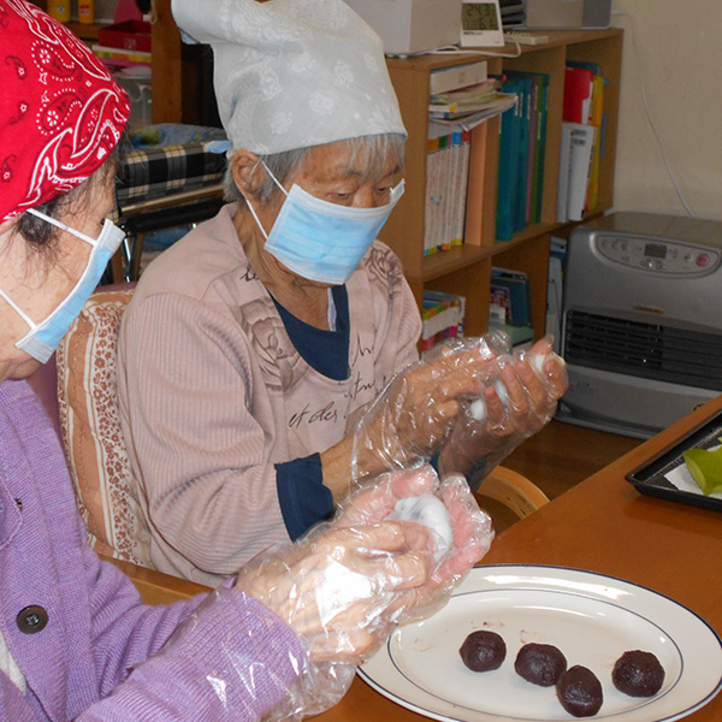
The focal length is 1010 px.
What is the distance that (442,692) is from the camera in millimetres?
960

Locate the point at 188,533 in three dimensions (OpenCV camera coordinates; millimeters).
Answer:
(-228, 228, 1339)

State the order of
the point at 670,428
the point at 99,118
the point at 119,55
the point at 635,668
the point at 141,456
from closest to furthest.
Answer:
the point at 99,118 < the point at 635,668 < the point at 141,456 < the point at 670,428 < the point at 119,55

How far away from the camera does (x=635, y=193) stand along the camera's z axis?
137 inches

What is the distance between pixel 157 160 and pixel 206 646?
4.92 ft

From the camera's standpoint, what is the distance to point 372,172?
1444mm

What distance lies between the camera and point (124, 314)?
1386mm

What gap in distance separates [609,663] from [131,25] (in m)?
2.82

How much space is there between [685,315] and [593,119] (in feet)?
2.51

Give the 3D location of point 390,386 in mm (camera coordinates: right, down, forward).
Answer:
(44, 38, 1502)

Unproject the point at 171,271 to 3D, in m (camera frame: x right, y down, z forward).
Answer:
(-0.26, -0.12, 1.37)

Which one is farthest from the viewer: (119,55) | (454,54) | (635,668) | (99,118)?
(119,55)

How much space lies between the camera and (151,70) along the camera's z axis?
3.09 metres

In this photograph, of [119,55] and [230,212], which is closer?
[230,212]

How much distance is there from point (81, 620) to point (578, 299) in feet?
7.94

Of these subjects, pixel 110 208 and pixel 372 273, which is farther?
pixel 372 273

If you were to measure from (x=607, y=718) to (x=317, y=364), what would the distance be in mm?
724

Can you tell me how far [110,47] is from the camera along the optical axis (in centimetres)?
326

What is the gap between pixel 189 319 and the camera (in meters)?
1.33

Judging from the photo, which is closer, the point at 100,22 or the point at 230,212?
the point at 230,212

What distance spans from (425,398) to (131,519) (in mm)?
455

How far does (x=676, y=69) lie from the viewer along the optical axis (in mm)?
3303

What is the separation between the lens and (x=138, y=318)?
1.34 meters
